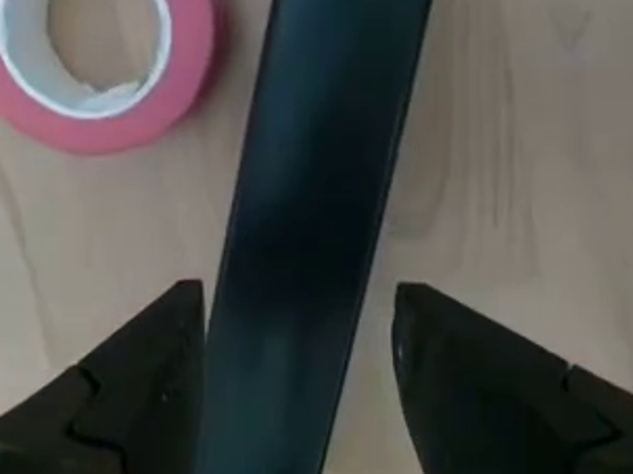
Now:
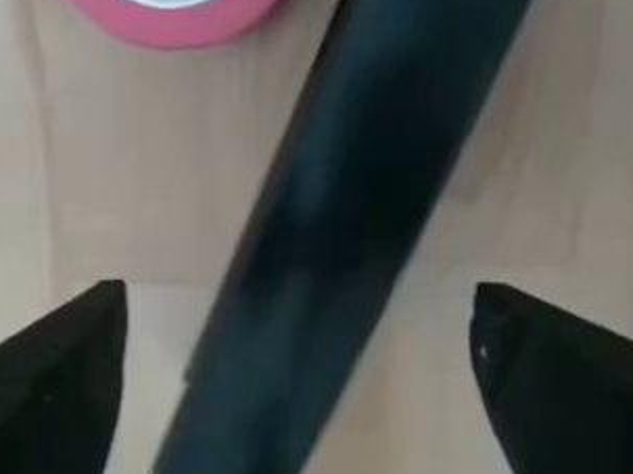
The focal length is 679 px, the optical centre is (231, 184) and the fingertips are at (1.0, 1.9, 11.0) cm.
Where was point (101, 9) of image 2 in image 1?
[43, 128]
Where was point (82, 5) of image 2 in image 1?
[25, 128]
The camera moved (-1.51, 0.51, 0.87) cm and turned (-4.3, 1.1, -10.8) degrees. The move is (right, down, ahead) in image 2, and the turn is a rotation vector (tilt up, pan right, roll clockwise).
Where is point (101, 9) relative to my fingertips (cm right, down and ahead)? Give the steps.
In image 1: (43, 128)
Lens distortion: small
With the camera's turn undone = (43, 128) rotated by (4.3, -1.1, 10.8) degrees = (46, 40)
Parallax in x = 46 - 101 = -55 px
Pixels from centre = 46 - 231 = -185 px
Depth = (focal length * move right - pixels from centre * move ahead) / parallax = (679 * (-1.51) - (-185) * 0.87) / (-55) = (-1025.29 - (-160.95)) / (-55) = -864.34 / (-55) = 15.7 cm
Right of the camera = (x - centre x) * depth / focal length = (101 - 231) * 15.7 / 679 = -3.0 cm
Down from the camera = (y - centre y) * depth / focal length = (9 - 184) * 15.7 / 679 = -4.0 cm
Offset = (right, down, depth) - fingertips = (-3.0, -4.0, 15.7) - (1.0, 1.9, 11.0) = (-4.0, -5.9, 4.7) cm
Between the fingers? no
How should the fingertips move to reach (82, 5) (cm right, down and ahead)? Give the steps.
In image 1: (25, 128)
Lens distortion: small
With the camera's turn undone = (25, 128) rotated by (4.3, -1.1, 10.8) degrees = (28, 36)
Parallax in x = 28 - 82 = -54 px
Pixels from centre = 28 - 231 = -203 px
Depth = (focal length * move right - pixels from centre * move ahead) / parallax = (679 * (-1.51) - (-203) * 0.87) / (-54) = (-1025.29 - (-176.61)) / (-54) = -848.68 / (-54) = 15.7 cm
Right of the camera = (x - centre x) * depth / focal length = (82 - 231) * 15.7 / 679 = -3.4 cm
Down from the camera = (y - centre y) * depth / focal length = (5 - 184) * 15.7 / 679 = -4.1 cm
Offset = (right, down, depth) - fingertips = (-3.4, -4.1, 15.7) - (1.0, 1.9, 11.0) = (-4.4, -6.0, 4.7) cm
Between the fingers? no
